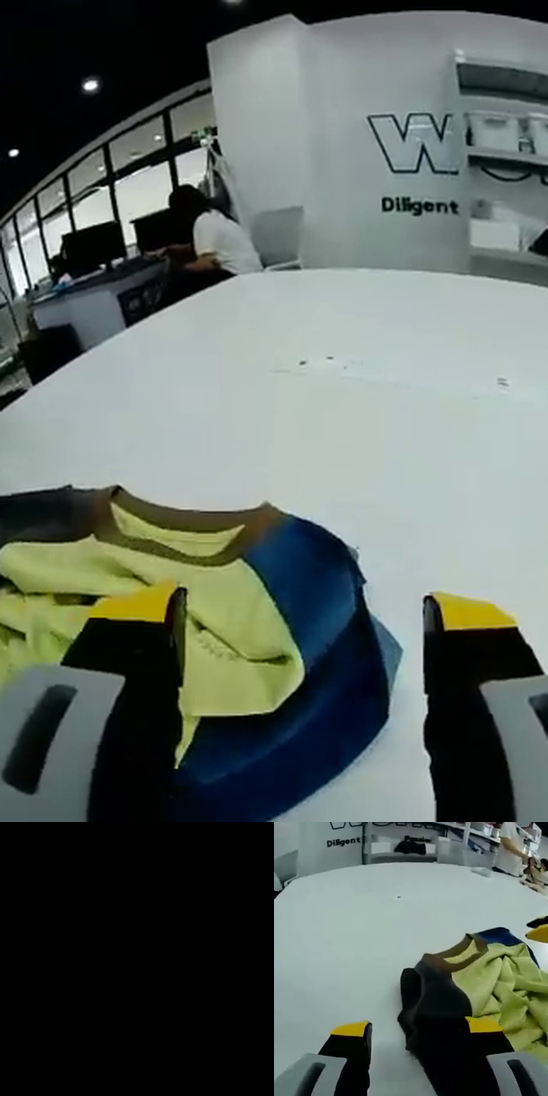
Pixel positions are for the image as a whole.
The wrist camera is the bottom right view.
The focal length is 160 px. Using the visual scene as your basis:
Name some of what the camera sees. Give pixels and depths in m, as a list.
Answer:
- crumpled sweater [487, 996]: 0.164 m
- white worktop [337, 945]: 0.256 m

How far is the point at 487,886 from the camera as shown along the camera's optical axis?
63.3 centimetres

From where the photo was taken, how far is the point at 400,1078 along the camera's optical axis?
121mm

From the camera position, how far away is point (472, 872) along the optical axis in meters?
0.866

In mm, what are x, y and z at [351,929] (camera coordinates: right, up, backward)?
(-121, 59, -293)

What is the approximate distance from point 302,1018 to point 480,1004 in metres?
0.217

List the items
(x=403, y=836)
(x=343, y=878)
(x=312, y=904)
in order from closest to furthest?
(x=312, y=904) → (x=343, y=878) → (x=403, y=836)

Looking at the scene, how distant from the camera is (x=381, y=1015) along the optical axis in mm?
172

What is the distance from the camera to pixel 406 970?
0.194m

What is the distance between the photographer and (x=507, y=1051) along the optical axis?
59mm

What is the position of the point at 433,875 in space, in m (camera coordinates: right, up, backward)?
(0.107, 0.399, -0.657)

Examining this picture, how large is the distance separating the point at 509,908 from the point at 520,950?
1.049 ft

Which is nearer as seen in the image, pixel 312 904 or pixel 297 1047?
pixel 297 1047

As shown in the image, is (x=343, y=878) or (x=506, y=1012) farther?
(x=343, y=878)

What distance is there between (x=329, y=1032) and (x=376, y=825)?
2.672 m

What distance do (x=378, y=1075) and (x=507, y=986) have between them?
182 millimetres

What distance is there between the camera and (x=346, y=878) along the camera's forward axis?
0.573 meters

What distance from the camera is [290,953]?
230mm
